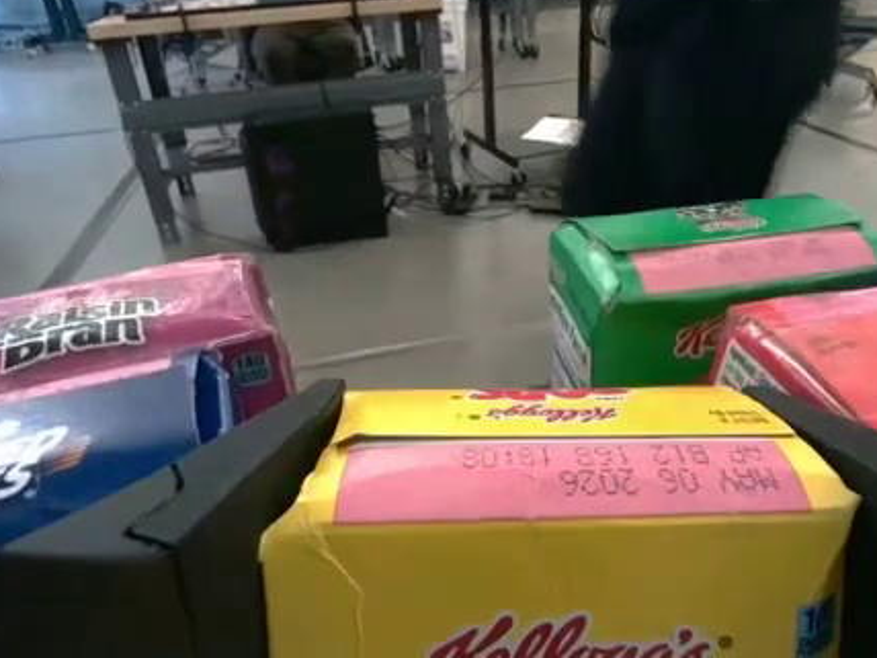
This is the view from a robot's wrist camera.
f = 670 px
The up/down move of the end effector in its own frame that lines it up with the green box located at 654,269 is 1.0 cm up.
The side-to-side move that centers the gripper on the green box located at 654,269 is 2.8 cm to the right.
Aligning the TCP with the pink box located at 21,347 requires a shift to the left.
The forward distance from the fingertips along the gripper's pointing direction to the pink box located at 21,347 is 2.2 cm.
The lateral offset of the yellow box located at 531,523 from the gripper fingertips is 0.5 cm to the left.
In this image, the depth of the green box located at 654,269 is roughly 15.0 cm.
